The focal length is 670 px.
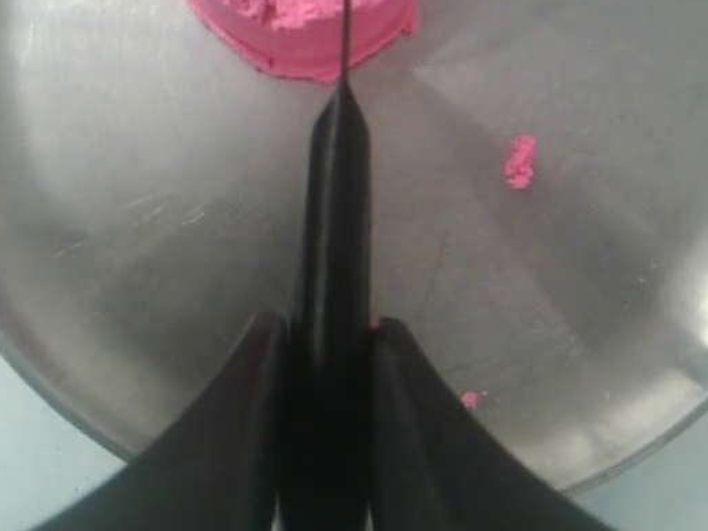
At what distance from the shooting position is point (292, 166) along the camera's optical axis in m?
0.184

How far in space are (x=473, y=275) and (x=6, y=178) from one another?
12.9 cm

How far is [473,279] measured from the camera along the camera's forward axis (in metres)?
0.189

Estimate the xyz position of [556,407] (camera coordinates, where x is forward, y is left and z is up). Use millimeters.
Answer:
(191, -55, -38)

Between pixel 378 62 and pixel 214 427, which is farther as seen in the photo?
pixel 378 62

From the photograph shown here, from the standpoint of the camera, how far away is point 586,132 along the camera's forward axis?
7.46 inches

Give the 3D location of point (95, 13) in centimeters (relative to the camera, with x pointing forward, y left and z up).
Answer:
(18.0, 7.1, 6.9)

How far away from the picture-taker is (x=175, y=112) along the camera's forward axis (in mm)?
182

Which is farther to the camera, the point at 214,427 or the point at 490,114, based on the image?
the point at 490,114

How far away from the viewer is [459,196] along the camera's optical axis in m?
0.188

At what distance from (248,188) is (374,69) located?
0.160 ft

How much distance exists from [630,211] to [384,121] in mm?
73

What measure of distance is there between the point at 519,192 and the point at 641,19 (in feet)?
0.196

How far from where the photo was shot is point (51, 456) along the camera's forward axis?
19.3 cm

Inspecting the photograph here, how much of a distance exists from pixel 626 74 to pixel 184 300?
0.138 metres

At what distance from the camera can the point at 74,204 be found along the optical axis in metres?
0.181

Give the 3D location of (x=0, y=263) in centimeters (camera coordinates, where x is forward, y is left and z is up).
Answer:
(17.9, 9.4, 0.1)

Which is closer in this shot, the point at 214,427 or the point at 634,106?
the point at 214,427

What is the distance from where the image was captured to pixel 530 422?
19.0 cm

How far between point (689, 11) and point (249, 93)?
0.126 meters

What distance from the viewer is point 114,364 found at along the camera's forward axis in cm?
18.2
